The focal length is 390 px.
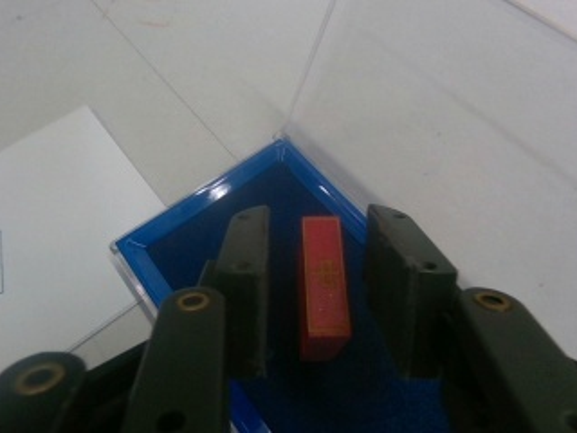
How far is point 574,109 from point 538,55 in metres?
0.04

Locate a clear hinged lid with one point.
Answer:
(208,217)

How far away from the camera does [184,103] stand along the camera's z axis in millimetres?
202

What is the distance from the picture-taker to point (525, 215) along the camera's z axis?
0.17 m

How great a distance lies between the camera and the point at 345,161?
0.608 ft

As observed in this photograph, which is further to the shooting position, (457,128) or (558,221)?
(457,128)

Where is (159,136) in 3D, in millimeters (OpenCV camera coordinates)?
(-64, -40, 193)

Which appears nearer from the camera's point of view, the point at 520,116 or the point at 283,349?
the point at 283,349

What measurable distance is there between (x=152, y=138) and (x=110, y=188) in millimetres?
33

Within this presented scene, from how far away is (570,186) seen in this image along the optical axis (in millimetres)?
179

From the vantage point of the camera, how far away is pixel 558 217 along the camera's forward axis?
0.17 meters

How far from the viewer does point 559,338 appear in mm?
149

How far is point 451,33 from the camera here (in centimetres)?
22.7

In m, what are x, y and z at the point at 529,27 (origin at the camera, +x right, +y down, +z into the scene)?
(0.142, -0.111, 0.231)

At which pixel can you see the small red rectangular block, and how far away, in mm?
[325, 287], 90 mm

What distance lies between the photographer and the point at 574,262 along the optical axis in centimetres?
16.2

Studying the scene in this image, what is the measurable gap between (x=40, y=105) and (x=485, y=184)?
8.89 inches

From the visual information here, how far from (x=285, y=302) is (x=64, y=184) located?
4.68 inches
